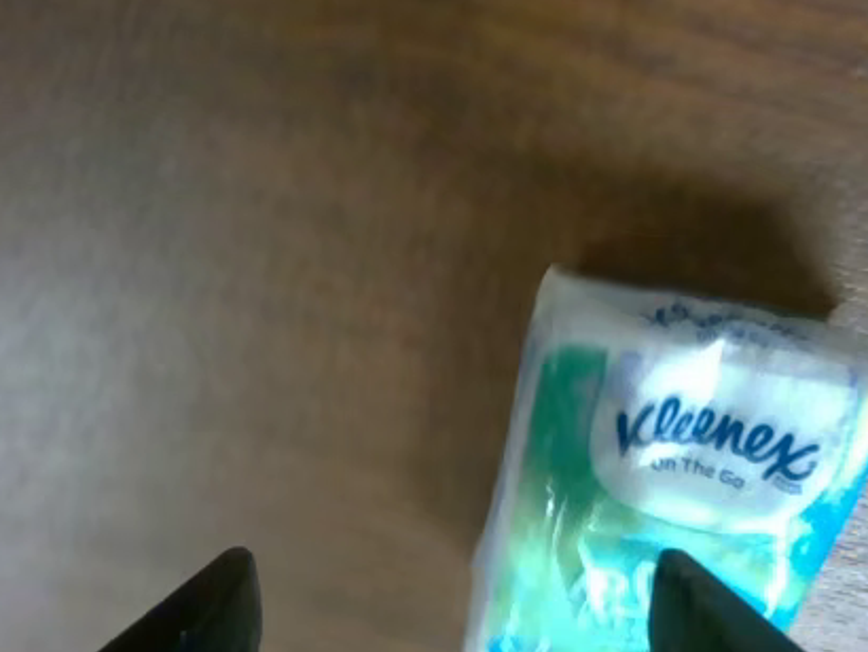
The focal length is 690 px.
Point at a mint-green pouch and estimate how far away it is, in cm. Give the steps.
Pixel: (708, 411)
Edges: (500, 473), (830, 549)
Size in the image = sqrt((830 - 500)^2 + (549 - 473)^2) = 339 px
Actual size: about 5.1 cm
Distance from the camera = focal length * actual size / size in the image = 690 * 5.1 / 339 = 10.4 cm
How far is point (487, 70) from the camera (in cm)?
10.9
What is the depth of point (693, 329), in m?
0.096
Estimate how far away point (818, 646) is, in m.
0.142
